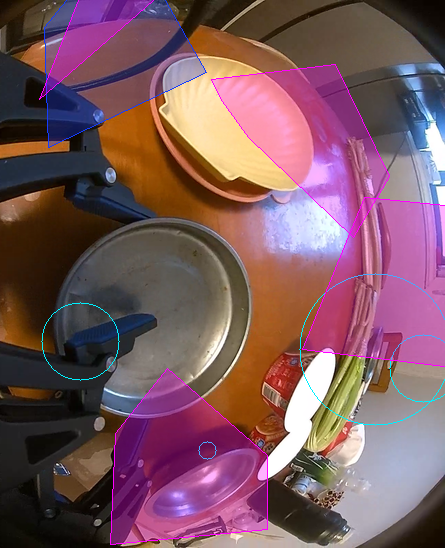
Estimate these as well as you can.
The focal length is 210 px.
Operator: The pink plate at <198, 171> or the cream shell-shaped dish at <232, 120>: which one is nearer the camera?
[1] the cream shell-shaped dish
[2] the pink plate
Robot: [2]
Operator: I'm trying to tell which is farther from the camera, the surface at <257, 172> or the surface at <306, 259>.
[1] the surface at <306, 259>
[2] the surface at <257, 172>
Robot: [1]
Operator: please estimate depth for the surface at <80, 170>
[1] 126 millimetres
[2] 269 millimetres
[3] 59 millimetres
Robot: [3]
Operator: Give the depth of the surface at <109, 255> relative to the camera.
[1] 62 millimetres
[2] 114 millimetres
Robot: [2]
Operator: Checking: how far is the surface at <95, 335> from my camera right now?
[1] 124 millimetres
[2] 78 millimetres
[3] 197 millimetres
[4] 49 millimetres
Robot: [2]
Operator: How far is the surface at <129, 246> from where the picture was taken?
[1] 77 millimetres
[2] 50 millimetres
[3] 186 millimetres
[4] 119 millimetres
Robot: [4]
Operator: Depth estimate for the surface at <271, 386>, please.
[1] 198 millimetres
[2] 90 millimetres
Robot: [1]
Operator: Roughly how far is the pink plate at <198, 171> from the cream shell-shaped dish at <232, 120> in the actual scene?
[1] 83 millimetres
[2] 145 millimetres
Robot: [1]
